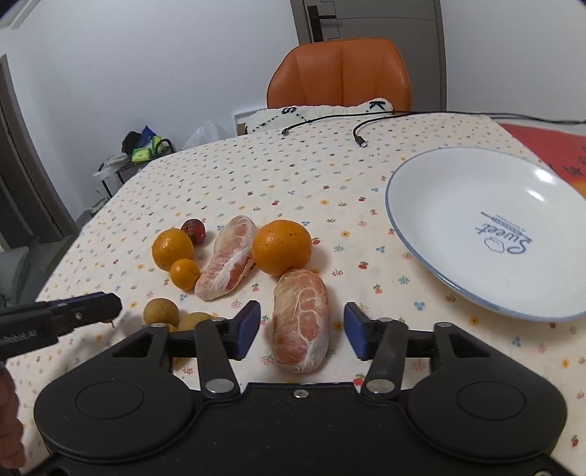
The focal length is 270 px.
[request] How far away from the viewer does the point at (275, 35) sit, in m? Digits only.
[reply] 1.248
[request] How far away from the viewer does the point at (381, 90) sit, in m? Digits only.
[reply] 0.696
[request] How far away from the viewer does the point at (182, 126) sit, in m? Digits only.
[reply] 1.629
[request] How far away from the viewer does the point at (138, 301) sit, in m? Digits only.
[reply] 0.208
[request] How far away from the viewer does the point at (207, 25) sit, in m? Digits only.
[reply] 1.180
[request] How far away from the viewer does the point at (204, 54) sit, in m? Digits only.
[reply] 1.307
